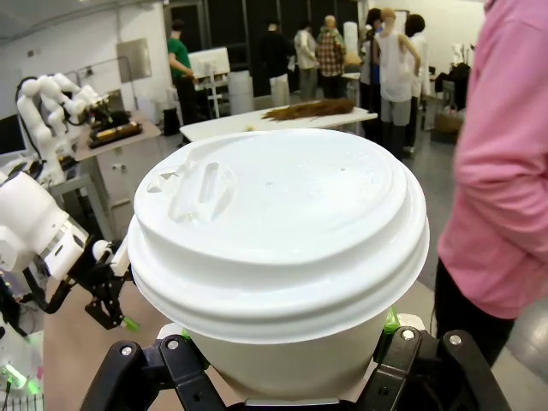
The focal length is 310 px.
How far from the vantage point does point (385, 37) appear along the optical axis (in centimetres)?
245.2

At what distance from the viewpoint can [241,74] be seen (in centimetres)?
440.4

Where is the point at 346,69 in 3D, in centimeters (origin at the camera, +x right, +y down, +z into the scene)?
(111.9, -222.0, 440.7)

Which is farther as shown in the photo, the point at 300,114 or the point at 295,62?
the point at 295,62

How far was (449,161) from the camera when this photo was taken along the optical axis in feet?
10.887

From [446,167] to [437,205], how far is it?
3.166ft

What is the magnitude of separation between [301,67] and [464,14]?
2.999m

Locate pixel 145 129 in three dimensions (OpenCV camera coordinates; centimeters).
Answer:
(-87.1, -56.1, 193.3)

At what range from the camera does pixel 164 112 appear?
15.654 ft

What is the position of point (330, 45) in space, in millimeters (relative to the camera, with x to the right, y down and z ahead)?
(844, -2523, 4198)

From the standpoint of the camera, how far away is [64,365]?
19.93 inches

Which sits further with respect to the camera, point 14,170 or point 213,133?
point 14,170

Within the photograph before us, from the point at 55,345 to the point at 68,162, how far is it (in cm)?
192.7

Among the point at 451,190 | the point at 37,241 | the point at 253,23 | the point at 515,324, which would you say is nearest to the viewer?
the point at 37,241

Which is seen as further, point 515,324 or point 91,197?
point 91,197

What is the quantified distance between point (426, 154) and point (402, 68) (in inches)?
54.75

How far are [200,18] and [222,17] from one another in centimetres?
43.7

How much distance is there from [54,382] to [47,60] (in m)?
5.912

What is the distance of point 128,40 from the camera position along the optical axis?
186.15 inches

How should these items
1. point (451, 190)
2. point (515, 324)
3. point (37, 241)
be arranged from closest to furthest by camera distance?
point (37, 241) → point (515, 324) → point (451, 190)

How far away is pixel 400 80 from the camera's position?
2.587m

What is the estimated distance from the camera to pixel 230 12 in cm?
526.6

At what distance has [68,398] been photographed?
0.438 metres
